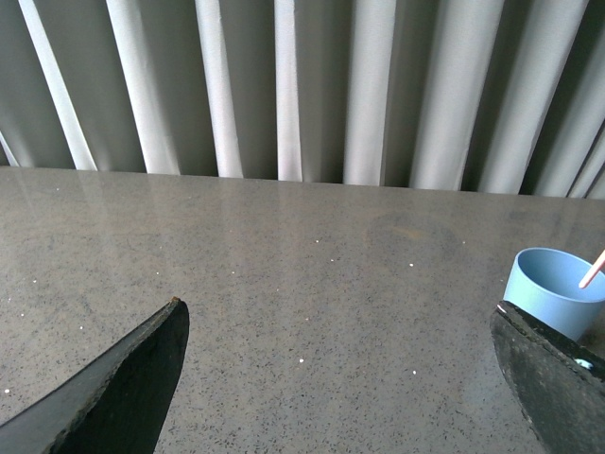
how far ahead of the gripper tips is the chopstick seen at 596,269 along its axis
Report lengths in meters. 0.179
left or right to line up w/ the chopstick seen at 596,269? right
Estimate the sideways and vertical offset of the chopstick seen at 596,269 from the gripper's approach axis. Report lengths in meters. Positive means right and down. 0.238, 0.114
